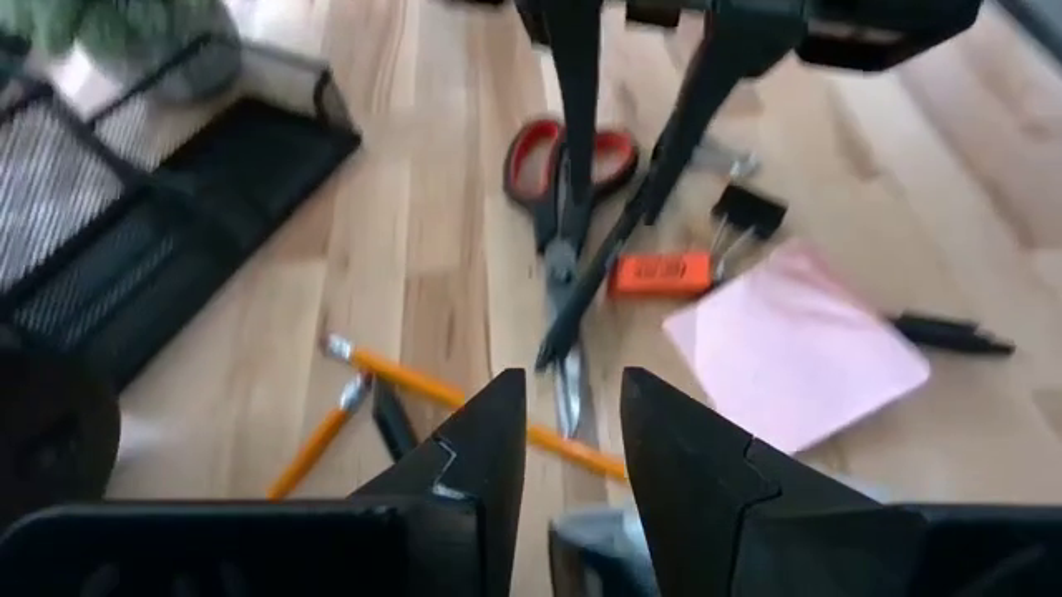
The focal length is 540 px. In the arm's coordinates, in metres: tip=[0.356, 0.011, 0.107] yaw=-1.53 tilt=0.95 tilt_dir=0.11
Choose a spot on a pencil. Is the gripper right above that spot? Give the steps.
Pencil: at (443, 395)
Spot straight below the gripper: (591, 527)
Gap right in the image ≈ -0.063 m
Gap up in the image ≈ 0.056 m
Image right, in the arm's axes = (cos(yaw), sin(yaw)) = (cos(-1.53), sin(-1.53)) = (0.041, -0.999)
Image up, in the arm's axes = (-sin(yaw), cos(yaw)) = (0.999, 0.041)
Move = gap right × image right + gap up × image up = -0.063 × (0.041, -0.999) + 0.056 × (0.999, 0.041) = (0.053, 0.065) m
Target = tip + move = (0.356, 0.011) + (0.053, 0.065) = (0.409, 0.076) m
Length of the move = √(0.053² + 0.065²) = 0.084 m
Lined up (within 0.02 m)? 0.084 ≥ 0.02, so no
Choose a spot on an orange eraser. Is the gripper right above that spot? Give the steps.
Orange eraser: at (672, 274)
Spot straight below the gripper: (591, 527)
Gap right in the image ≈ 0.045 m
Gap up in the image ≈ 0.108 m
Image right, in the arm's axes = (cos(yaw), sin(yaw)) = (cos(-1.53), sin(-1.53)) = (0.041, -0.999)
Image up, in the arm's axes = (-sin(yaw), cos(yaw)) = (0.999, 0.041)
Move = gap right × image right + gap up × image up = 0.045 × (0.041, -0.999) + 0.108 × (0.999, 0.041) = (0.110, -0.041) m
Target = tip + move = (0.356, 0.011) + (0.110, -0.041) = (0.466, -0.030) m
Length of the move = √(0.110² + (-0.041)²) = 0.117 m
Lined up (within 0.02 m)? 0.117 ≥ 0.02, so no
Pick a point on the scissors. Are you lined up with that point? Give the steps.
Scissors: at (536, 158)
Spot straight below the gripper: (591, 527)
Gap right in the image ≈ -0.020 m
Gap up in the image ≈ 0.206 m
Image right, in the arm's axes = (cos(yaw), sin(yaw)) = (cos(-1.53), sin(-1.53)) = (0.041, -0.999)
Image up, in the arm's axes = (-sin(yaw), cos(yaw)) = (0.999, 0.041)
Move = gap right × image right + gap up × image up = -0.020 × (0.041, -0.999) + 0.206 × (0.999, 0.041) = (0.205, 0.028) m
Target = tip + move = (0.356, 0.011) + (0.205, 0.028) = (0.561, 0.039) m
Length of the move = √(0.205² + 0.028²) = 0.207 m
Lined up (within 0.02 m)? 0.207 ≥ 0.02, so no
